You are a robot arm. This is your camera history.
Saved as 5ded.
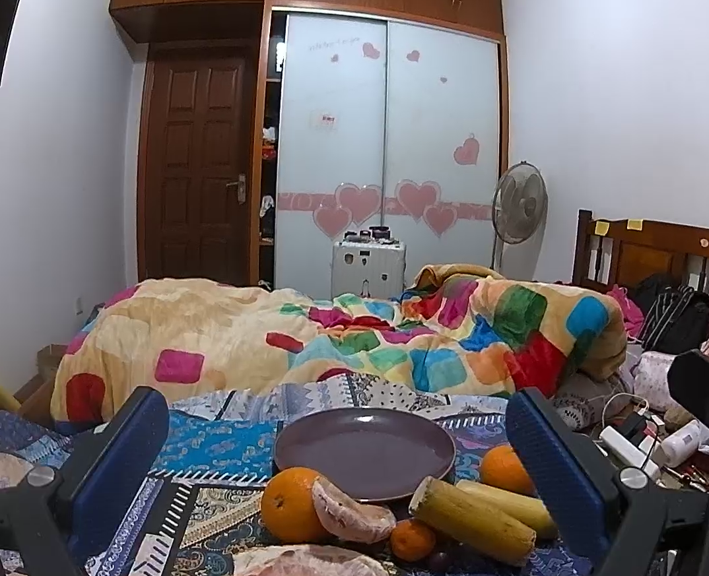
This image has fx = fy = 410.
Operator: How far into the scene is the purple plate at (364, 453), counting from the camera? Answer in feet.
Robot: 1.4 ft
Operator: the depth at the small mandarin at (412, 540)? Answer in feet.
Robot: 0.9 ft
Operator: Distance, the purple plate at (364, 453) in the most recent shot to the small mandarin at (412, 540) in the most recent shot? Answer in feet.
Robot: 0.5 ft
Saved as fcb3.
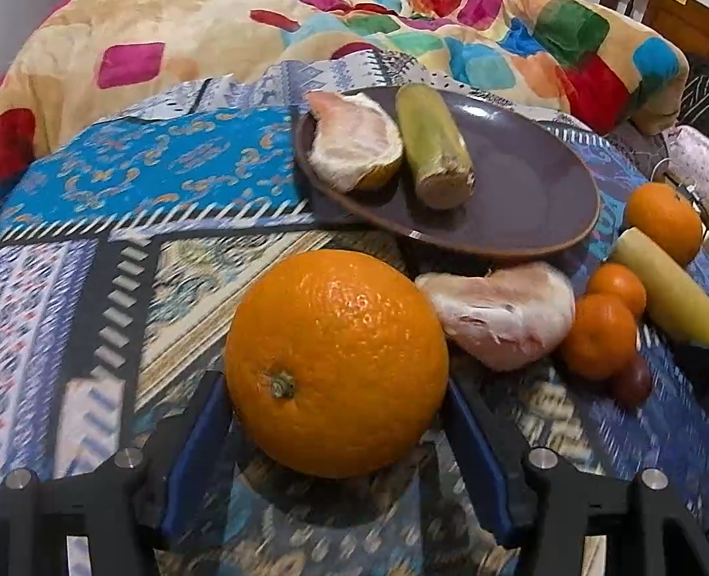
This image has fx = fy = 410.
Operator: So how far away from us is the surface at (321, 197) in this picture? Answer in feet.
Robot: 0.7 ft
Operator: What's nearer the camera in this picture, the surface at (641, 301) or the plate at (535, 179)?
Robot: the surface at (641, 301)
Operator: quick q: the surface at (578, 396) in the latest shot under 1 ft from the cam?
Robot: yes
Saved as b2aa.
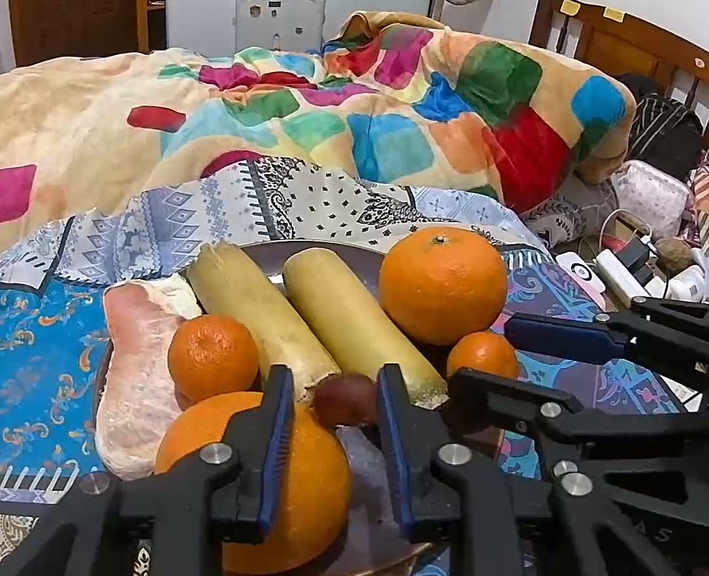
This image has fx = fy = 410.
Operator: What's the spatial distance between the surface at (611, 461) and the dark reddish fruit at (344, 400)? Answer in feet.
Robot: 0.3 ft
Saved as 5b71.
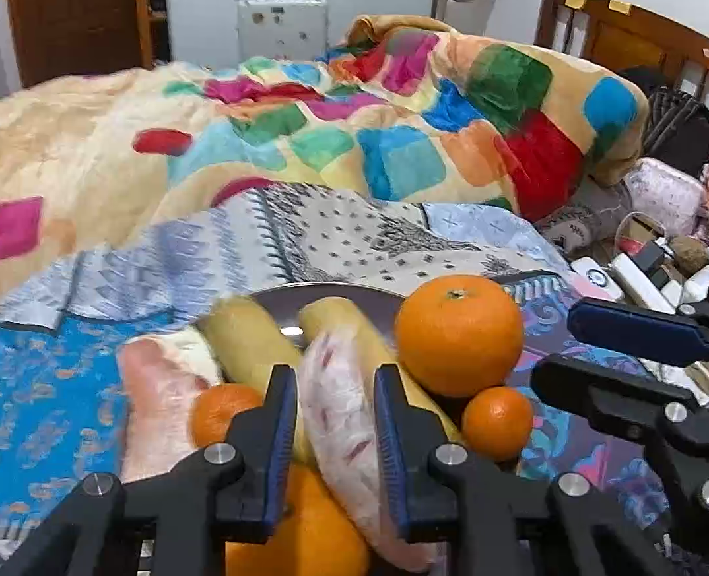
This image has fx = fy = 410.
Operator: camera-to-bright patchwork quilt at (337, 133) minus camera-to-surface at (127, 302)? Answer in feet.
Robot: 0.5 ft
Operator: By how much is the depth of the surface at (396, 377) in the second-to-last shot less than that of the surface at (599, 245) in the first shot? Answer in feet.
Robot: 4.9 ft
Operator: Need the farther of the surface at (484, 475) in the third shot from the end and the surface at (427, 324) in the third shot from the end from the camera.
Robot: the surface at (427, 324) in the third shot from the end
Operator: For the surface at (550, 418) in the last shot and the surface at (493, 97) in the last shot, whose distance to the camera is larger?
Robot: the surface at (493, 97) in the last shot
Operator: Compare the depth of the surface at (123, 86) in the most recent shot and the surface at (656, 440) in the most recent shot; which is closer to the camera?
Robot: the surface at (656, 440) in the most recent shot
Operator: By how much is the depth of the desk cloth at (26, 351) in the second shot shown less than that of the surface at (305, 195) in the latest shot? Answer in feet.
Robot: 0.8 ft
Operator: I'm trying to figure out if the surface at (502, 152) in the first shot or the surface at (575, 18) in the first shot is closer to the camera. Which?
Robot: the surface at (575, 18) in the first shot
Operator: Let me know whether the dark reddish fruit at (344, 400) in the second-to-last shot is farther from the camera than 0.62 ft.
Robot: no
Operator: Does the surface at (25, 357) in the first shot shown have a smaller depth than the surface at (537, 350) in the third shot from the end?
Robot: no
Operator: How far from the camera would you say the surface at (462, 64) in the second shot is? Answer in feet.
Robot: 1.7 ft
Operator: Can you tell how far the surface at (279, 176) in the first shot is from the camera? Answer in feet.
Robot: 7.2 ft
